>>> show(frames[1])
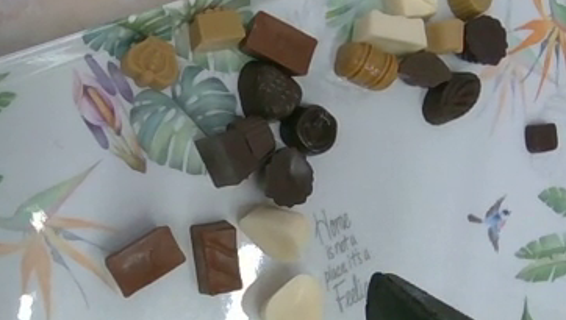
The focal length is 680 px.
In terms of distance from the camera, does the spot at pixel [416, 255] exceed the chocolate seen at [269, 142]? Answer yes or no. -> Yes.
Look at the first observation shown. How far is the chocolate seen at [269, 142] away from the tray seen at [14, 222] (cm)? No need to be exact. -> 13
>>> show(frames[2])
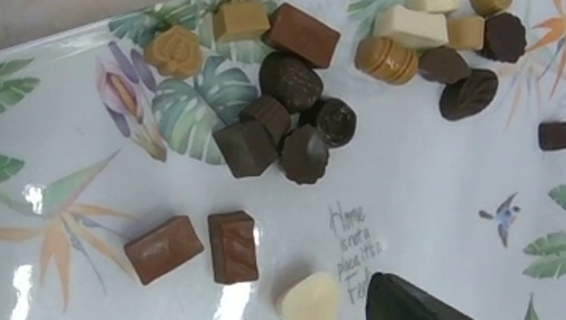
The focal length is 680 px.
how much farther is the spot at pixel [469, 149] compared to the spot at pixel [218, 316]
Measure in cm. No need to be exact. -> 7
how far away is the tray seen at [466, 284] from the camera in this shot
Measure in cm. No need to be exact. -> 43
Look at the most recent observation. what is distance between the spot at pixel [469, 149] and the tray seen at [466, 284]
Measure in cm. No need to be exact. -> 8
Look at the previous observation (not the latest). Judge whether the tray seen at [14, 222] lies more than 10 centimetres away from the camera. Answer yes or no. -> Yes.
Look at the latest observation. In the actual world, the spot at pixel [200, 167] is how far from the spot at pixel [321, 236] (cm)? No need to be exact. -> 8
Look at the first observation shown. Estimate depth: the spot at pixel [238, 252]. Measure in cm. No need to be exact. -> 34
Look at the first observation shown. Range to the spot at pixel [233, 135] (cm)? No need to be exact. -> 34
